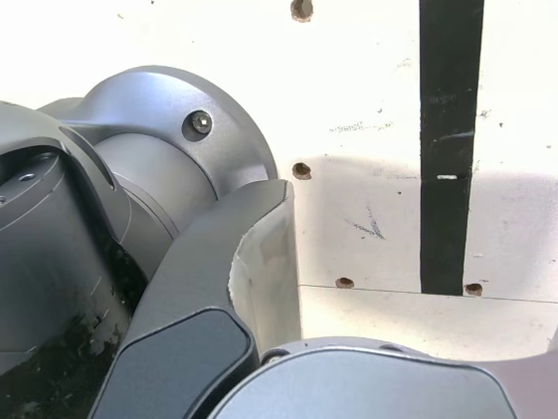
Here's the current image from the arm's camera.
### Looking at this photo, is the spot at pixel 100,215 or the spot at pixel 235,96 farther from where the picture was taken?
spot at pixel 235,96

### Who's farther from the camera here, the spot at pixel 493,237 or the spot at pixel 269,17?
spot at pixel 493,237

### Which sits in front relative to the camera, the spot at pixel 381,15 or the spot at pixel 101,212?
spot at pixel 101,212

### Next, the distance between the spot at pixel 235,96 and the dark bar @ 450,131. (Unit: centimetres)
9.0

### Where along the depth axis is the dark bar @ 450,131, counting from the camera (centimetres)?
15.2

